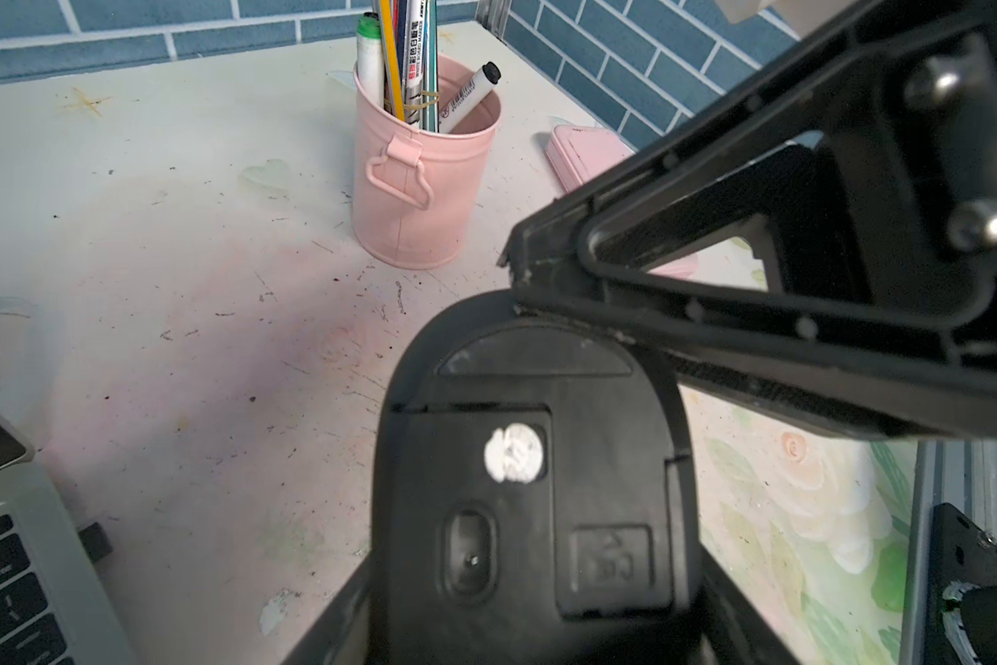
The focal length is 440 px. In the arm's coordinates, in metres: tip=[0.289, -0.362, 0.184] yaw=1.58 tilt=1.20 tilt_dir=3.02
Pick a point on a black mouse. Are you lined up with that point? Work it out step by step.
Black mouse: at (533, 421)
Spot straight below the gripper: (418, 637)
Offset right in the picture ≈ -0.015 m, after correcting for the viewing angle (in raw pixels, the point is right of the landing spot)
Offset up in the picture ≈ 0.006 m
Picture right, in the arm's axes = (cos(yaw), sin(yaw)) = (cos(1.58), sin(1.58)) = (-0.009, 1.000)
Picture up, in the arm's axes = (-sin(yaw), cos(yaw)) = (-1.000, -0.009)
Move = offset right × picture right + offset up × picture up = -0.015 × (-0.009, 1.000) + 0.006 × (-1.000, -0.009) = (-0.006, -0.015) m
Goal = tip + move = (0.289, -0.362) + (-0.006, -0.015) = (0.283, -0.377) m
Length of the move = √((-0.006)² + (-0.015)²) = 0.016 m
Lined up (within 0.02 m)? 0.016 < 0.02, so yes
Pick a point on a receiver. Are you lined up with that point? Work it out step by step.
Receiver: at (93, 539)
Spot straight below the gripper: (418, 637)
Offset right in the picture ≈ -0.149 m
Offset up in the picture ≈ 0.027 m
Picture right, in the arm's axes = (cos(yaw), sin(yaw)) = (cos(1.58), sin(1.58)) = (-0.009, 1.000)
Picture up, in the arm's axes = (-sin(yaw), cos(yaw)) = (-1.000, -0.009)
Move = offset right × picture right + offset up × picture up = -0.149 × (-0.009, 1.000) + 0.027 × (-1.000, -0.009) = (-0.026, -0.149) m
Goal = tip + move = (0.289, -0.362) + (-0.026, -0.149) = (0.263, -0.511) m
Length of the move = √((-0.026)² + (-0.149)²) = 0.151 m
Lined up (within 0.02 m)? 0.151 ≥ 0.02, so no
